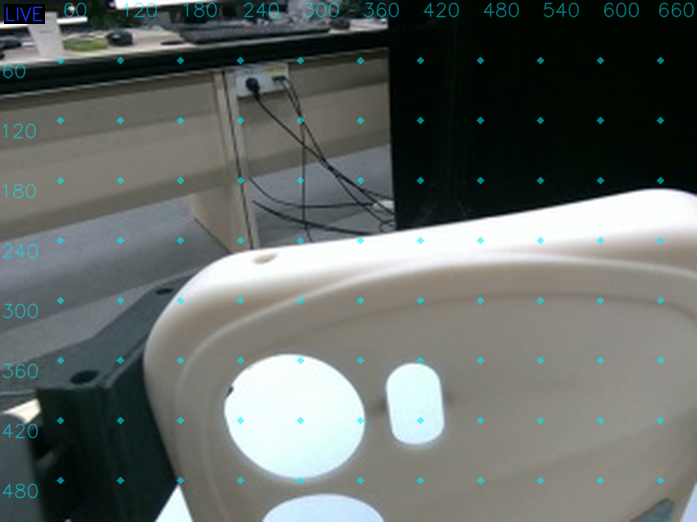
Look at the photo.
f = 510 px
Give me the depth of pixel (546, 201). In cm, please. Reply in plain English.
I'd estimate 127.8 centimeters.
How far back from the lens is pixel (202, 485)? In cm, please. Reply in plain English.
Looks like 7.7 centimeters.
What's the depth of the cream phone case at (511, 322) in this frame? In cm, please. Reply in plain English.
Approximately 6.5 centimeters.
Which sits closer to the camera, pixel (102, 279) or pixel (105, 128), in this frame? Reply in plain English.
Pixel (105, 128) is nearer the lens.
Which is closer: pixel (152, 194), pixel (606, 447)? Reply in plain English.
Should be pixel (606, 447).
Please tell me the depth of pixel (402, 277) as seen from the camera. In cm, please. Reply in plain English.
The depth is 6.3 centimeters.
